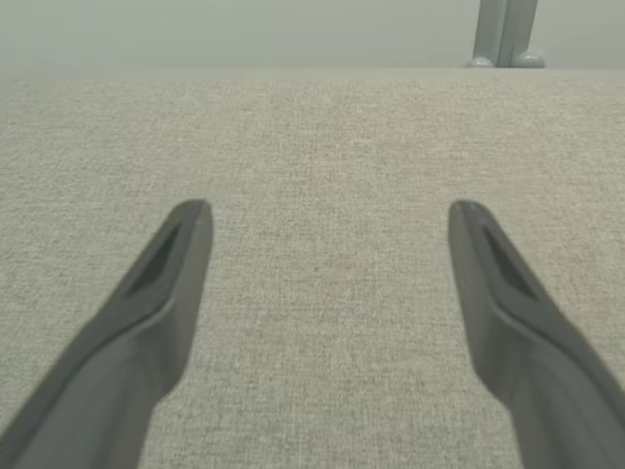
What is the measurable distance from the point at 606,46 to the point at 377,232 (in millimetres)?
604

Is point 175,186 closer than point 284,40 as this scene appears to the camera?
Yes

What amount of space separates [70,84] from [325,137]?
0.202 metres

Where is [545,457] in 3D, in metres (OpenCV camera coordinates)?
(0.027, 0.026, 0.071)

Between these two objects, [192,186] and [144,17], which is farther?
[144,17]

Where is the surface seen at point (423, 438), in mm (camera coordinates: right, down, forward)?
(35, 62, 187)

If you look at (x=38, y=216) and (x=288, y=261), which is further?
(x=38, y=216)

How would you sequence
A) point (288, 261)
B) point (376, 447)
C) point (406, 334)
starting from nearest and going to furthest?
1. point (376, 447)
2. point (406, 334)
3. point (288, 261)

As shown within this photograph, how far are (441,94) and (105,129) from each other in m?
0.206

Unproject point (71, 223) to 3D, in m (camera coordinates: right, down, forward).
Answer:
(-0.110, -0.006, 0.272)

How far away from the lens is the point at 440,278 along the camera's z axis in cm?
23.6

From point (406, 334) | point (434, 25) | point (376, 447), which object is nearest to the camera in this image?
point (376, 447)

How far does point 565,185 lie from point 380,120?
0.108 metres

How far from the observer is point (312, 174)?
0.292 meters

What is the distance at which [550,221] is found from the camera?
0.258m

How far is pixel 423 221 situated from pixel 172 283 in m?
0.190

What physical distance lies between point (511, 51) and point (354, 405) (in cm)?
62.9

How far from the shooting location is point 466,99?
1.178 feet

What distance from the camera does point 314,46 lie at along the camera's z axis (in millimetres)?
705

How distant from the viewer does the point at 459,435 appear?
0.188m

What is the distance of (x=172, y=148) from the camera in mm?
319

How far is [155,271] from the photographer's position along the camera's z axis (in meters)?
0.089

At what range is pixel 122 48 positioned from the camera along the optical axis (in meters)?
0.716
